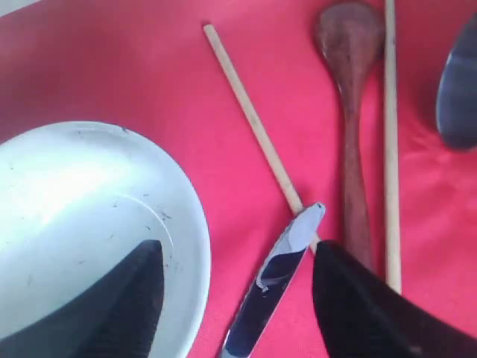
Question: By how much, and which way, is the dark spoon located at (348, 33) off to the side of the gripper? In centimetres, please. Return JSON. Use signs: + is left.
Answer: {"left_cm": -6.5}

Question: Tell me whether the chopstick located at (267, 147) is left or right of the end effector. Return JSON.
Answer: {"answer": "right"}

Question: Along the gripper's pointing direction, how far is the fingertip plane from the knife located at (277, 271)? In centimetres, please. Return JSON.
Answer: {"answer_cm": 5.4}

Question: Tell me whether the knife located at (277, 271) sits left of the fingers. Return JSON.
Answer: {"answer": false}

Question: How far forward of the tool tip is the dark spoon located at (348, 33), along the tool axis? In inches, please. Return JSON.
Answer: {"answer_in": 5.0}

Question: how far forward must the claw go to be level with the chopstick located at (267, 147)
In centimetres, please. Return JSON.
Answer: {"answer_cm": 9.8}

